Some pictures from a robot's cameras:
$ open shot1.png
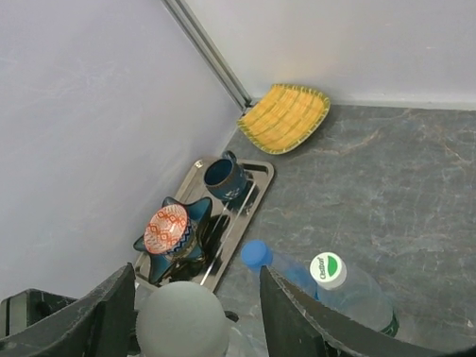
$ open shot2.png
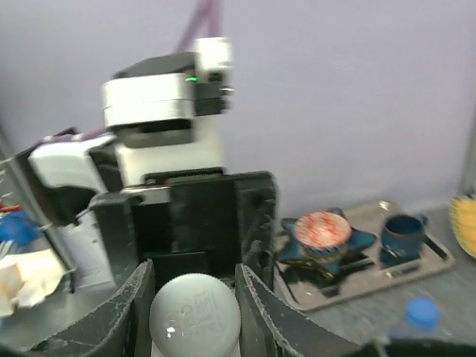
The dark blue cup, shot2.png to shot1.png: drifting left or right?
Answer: Left
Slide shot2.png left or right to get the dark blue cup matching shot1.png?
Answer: Left
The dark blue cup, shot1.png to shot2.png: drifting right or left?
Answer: Right
